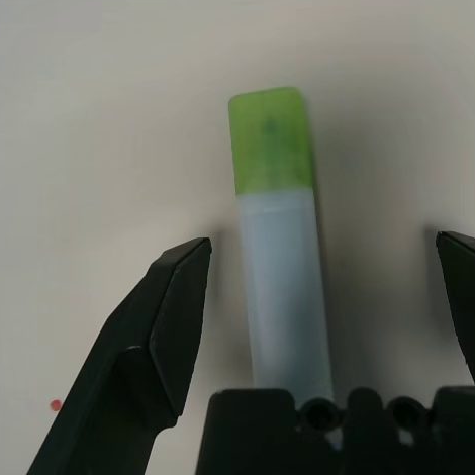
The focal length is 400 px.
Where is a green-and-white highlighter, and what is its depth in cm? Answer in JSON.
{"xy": [279, 274], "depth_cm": 12.7}
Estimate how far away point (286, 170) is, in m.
0.131
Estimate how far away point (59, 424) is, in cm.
6.4
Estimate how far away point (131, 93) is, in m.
0.145
